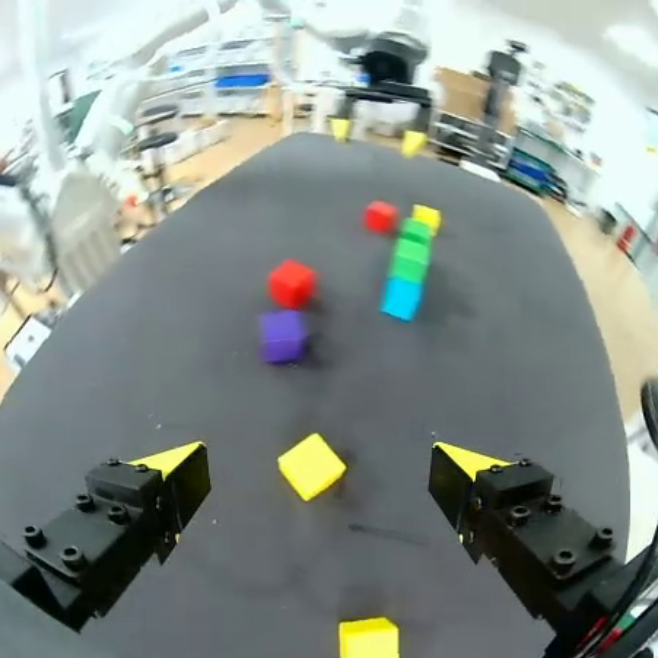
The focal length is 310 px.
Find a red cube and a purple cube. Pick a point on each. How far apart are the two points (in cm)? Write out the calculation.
Red cube: at (293, 277), depth ≈ 27.6 cm
Purple cube: at (283, 336), depth ≈ 23.5 cm
Difference across the image ≈ 5.4 cm
Depth difference = 27.6 − 23.5 = 4.1 cm
Total distance = √(difference across the image² + depth difference²) = √(5.4² + 4.1²) = 6.8 cm
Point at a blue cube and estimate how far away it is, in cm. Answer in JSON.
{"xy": [403, 295], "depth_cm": 28.8}
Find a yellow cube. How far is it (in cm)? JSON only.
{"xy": [310, 466], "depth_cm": 17.6}
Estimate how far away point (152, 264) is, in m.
0.318
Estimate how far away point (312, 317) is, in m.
0.289
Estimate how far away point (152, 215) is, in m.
1.594
